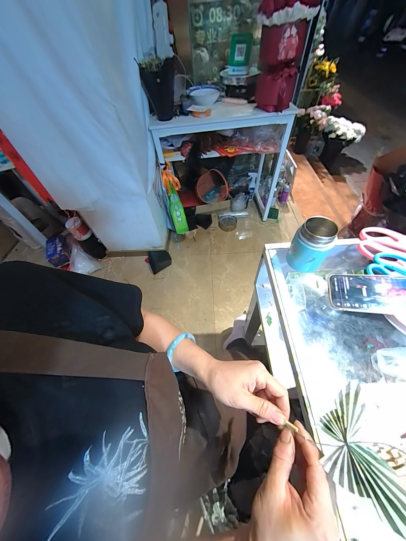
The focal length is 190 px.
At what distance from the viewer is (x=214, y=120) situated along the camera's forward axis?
100.9 centimetres

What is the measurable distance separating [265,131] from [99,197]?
3.345 feet

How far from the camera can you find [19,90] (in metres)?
0.723

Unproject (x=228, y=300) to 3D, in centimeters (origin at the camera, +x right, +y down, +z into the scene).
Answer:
(16.2, 19.1, 122.7)

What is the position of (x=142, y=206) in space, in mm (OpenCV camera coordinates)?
(-348, -366, 1109)

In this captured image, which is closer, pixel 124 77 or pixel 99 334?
pixel 99 334

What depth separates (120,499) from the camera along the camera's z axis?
0.644 feet

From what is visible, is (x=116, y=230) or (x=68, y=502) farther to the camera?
(x=116, y=230)

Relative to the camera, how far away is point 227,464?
43.4cm

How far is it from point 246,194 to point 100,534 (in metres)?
1.728

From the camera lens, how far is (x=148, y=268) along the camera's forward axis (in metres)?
1.398

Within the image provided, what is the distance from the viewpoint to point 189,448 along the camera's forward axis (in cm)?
42.1

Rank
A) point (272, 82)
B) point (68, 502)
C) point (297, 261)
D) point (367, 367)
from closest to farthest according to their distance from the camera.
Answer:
1. point (68, 502)
2. point (367, 367)
3. point (297, 261)
4. point (272, 82)

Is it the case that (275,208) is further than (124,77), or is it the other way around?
(275,208)

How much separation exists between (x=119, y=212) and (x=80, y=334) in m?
1.064

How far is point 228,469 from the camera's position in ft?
1.442

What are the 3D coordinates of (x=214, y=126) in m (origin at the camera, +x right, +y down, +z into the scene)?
(0.061, -0.758, 1.019)

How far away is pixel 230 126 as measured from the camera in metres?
1.034

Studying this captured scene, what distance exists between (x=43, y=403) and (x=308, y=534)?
0.260 metres

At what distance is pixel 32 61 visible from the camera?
662mm

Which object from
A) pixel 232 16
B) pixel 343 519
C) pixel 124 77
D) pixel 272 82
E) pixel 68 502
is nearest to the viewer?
pixel 68 502

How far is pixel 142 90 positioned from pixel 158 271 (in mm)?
990

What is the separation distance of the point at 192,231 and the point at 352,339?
134.9 cm
